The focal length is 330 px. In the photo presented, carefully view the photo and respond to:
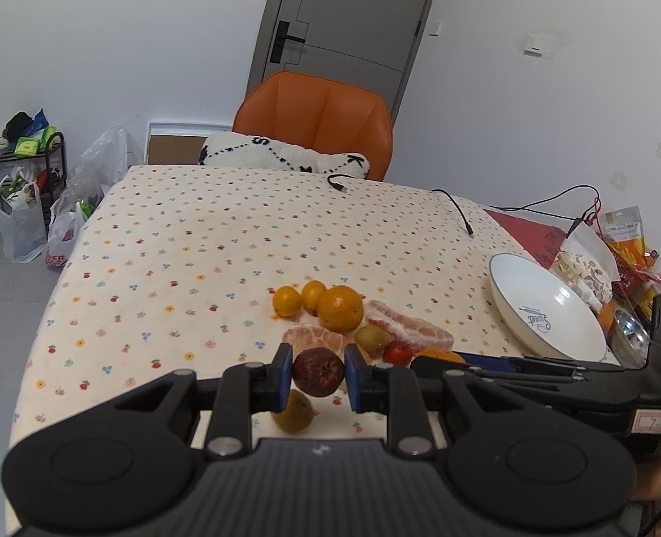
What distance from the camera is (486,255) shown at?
49.2cm

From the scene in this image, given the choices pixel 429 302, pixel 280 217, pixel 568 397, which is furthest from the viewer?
pixel 280 217

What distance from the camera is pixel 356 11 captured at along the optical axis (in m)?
1.325

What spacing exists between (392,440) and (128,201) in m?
0.417

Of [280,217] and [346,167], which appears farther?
[346,167]

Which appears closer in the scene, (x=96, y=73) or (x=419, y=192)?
(x=419, y=192)

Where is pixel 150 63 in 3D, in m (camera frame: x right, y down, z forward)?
(-0.878, -1.027, 1.182)

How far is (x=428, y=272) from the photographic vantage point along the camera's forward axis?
39.6 cm

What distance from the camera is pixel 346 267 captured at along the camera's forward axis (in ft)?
1.167

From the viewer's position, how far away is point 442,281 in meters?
0.387

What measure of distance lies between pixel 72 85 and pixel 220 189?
5.077 ft

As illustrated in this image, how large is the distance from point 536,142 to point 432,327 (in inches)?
43.22

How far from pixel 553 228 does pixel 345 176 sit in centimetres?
71.1

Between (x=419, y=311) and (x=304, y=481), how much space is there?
0.296 meters

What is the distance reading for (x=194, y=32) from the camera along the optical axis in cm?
117.1

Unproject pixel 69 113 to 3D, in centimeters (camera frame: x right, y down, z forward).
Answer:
(-135.9, -82.6, 113.1)

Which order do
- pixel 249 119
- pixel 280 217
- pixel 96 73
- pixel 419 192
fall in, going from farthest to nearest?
pixel 96 73 > pixel 249 119 > pixel 419 192 > pixel 280 217

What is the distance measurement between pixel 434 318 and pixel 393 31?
71.47 inches

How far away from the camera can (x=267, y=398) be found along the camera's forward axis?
0.098 meters

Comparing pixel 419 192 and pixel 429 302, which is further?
pixel 419 192

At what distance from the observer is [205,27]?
3.851ft

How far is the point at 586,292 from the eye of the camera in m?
0.431

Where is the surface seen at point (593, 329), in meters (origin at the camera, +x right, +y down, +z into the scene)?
(0.373, 0.083, 0.339)
